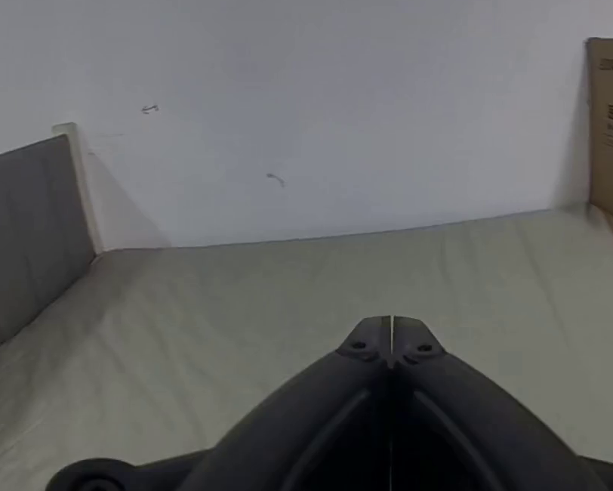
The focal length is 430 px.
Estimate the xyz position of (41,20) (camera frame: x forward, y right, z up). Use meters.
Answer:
(1.039, -0.844, 0.598)

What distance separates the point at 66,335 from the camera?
835 millimetres

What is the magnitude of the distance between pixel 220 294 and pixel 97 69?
0.728 meters

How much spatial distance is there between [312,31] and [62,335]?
36.74 inches

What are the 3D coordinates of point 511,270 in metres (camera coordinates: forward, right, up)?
(0.850, 0.429, -0.069)

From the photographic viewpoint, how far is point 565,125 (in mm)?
1050

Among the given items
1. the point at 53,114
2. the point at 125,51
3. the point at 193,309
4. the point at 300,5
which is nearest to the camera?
the point at 193,309

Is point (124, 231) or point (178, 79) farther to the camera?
point (124, 231)

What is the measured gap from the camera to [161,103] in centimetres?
111.4

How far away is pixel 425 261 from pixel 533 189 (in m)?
0.469

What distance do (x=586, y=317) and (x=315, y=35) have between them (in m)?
0.904

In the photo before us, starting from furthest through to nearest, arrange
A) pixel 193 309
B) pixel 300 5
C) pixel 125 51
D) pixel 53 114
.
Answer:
pixel 53 114 → pixel 125 51 → pixel 300 5 → pixel 193 309

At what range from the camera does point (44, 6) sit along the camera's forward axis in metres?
1.021

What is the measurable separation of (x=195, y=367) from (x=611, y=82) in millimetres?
1180

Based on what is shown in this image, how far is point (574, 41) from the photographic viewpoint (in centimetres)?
94.4

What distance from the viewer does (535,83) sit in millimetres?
1009

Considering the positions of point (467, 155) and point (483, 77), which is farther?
point (467, 155)

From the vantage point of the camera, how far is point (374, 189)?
1.166m

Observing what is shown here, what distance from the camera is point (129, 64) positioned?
1.077 metres

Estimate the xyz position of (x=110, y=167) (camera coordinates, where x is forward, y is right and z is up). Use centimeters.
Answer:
(120.0, -58.8, 20.0)

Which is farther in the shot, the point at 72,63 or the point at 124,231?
the point at 124,231

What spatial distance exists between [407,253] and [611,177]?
0.629m

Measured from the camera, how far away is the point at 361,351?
0.101 metres
